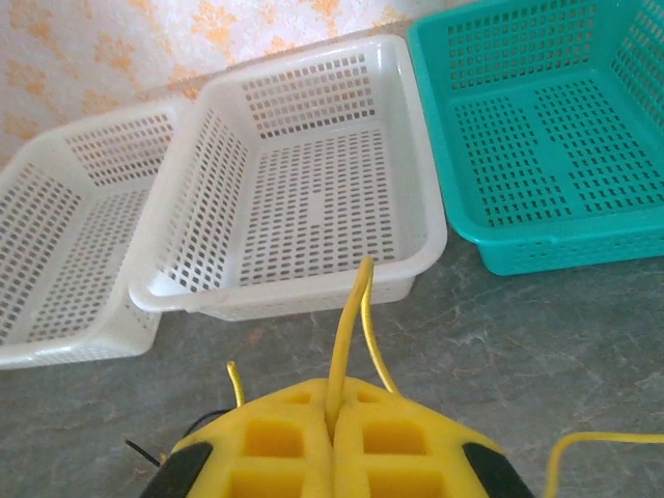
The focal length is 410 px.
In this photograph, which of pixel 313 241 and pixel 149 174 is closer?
pixel 313 241

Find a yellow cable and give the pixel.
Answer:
(352, 312)

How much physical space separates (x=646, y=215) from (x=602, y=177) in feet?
0.561

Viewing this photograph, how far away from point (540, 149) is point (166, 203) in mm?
402

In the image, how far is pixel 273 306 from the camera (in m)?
0.363

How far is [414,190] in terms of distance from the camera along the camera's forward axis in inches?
14.23

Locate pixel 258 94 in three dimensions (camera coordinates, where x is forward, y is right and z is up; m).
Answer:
(0.534, -0.102, 0.199)

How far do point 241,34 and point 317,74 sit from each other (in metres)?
0.110

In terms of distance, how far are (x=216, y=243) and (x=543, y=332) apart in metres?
0.330

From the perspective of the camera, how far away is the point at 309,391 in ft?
0.272

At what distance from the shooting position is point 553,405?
0.301m

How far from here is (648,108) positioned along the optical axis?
42.4 cm

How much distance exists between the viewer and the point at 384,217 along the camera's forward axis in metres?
0.445

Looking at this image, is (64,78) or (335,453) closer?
(335,453)

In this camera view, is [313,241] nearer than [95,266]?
Yes

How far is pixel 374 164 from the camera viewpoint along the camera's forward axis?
497mm

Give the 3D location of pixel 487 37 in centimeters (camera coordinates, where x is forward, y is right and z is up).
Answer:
(49.0, 18.4, 25.3)

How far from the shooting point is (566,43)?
48.8 cm
